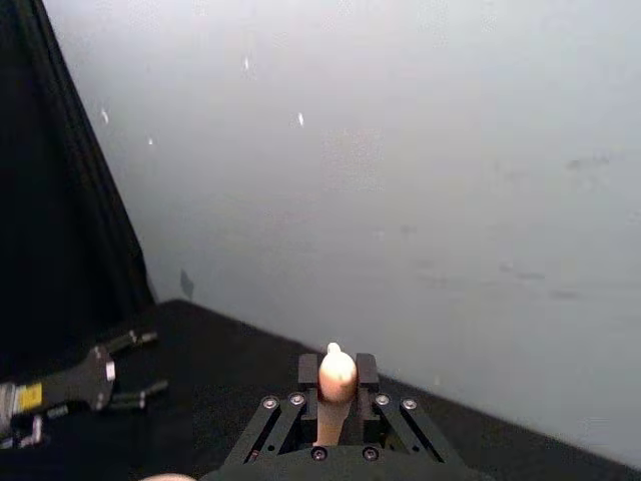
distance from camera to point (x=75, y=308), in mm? It's 1003mm away.
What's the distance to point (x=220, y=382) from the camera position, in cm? It's 60.7cm away.
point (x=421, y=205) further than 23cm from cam Yes.
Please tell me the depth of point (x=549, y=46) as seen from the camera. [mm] Point (x=549, y=46) sits about 298mm away.
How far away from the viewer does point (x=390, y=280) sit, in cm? It's about 49.0cm away.
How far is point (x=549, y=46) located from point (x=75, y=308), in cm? That's roughly 111.2cm.
